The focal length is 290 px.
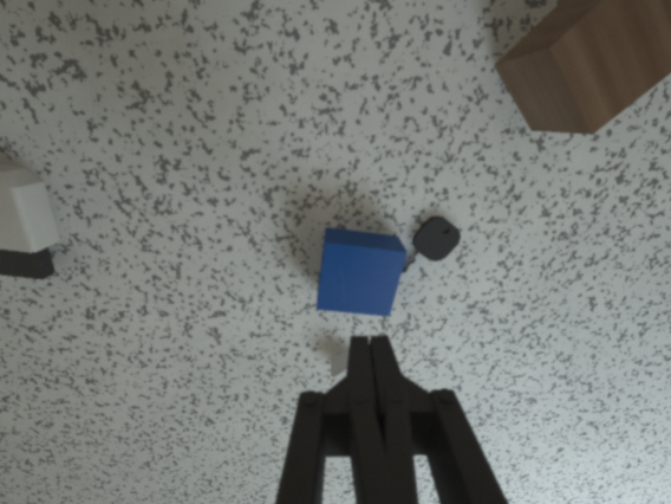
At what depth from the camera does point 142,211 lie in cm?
15.8

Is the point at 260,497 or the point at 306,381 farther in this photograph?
the point at 260,497

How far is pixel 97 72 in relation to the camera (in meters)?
0.133

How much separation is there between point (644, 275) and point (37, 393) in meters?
0.425

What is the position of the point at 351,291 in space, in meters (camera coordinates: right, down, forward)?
(0.009, 0.022, 0.156)

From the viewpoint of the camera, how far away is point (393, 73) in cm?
13.4

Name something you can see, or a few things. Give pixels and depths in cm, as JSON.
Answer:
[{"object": "key", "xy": [431, 244], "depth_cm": 16.6}, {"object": "block", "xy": [359, 272], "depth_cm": 15.1}, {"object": "plug", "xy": [11, 219], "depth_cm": 14.2}]

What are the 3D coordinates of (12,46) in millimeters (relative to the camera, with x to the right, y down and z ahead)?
(-136, -86, 129)

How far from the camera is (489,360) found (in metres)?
0.209

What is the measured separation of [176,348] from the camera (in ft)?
0.648

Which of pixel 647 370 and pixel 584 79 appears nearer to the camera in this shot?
pixel 584 79

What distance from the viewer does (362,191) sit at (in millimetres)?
156

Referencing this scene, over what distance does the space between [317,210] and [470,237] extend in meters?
0.091

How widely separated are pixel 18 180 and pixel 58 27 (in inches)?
2.70

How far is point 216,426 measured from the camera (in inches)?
9.12

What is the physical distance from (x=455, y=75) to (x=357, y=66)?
0.046 m

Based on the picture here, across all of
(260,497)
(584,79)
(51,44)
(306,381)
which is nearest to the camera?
(584,79)

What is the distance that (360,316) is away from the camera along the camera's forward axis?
7.49 inches
